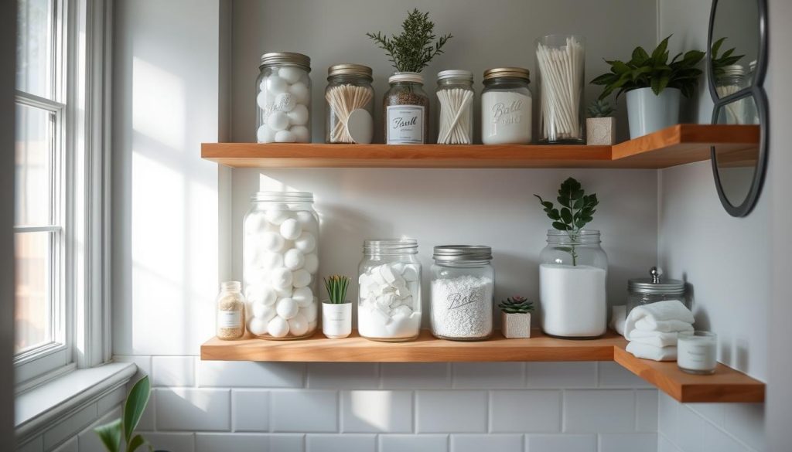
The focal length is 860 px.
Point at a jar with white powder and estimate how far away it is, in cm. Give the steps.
Pixel: (389, 290)
Edge pixels: (388, 341), (390, 239)
Size in the image = sqrt((390 - 388)**2 + (341 - 239)**2) = 102 px
Real size ~ 14.7 cm
Depth = focal length * real size / size in the image = 860 * 14.7 / 102 = 123.9 cm
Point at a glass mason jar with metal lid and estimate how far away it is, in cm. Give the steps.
Pixel: (462, 292)
Edge pixels: (462, 246), (462, 340)
Size in the image = 340 - 246 = 94 px
Real size ~ 13.5 cm
Depth = focal length * real size / size in the image = 860 * 13.5 / 94 = 123.5 cm
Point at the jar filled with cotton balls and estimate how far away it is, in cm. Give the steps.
Pixel: (281, 264)
Edge pixels: (281, 192), (281, 337)
Size in the image = 337 - 192 = 145 px
Real size ~ 21.1 cm
Depth = focal length * real size / size in the image = 860 * 21.1 / 145 = 125.1 cm
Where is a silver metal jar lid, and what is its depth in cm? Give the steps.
Pixel: (462, 253)
Edge pixels: (434, 253), (492, 253)
Size in the image = 492 - 434 = 58 px
Real size ~ 8.3 cm
Depth = focal length * real size / size in the image = 860 * 8.3 / 58 = 123.1 cm
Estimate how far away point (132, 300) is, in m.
1.32
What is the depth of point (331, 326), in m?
1.25
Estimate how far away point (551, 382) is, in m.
1.34
